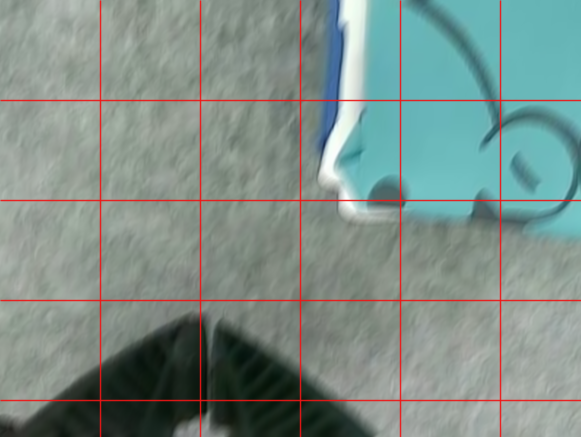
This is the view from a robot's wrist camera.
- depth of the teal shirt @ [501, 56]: 16 cm
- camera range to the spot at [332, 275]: 23 cm
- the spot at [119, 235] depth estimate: 22 cm
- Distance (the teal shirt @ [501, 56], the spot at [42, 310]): 17 cm
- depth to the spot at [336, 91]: 19 cm
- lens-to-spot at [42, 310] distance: 23 cm
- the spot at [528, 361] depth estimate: 25 cm
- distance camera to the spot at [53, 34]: 20 cm
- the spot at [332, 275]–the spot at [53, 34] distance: 12 cm
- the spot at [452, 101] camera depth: 16 cm
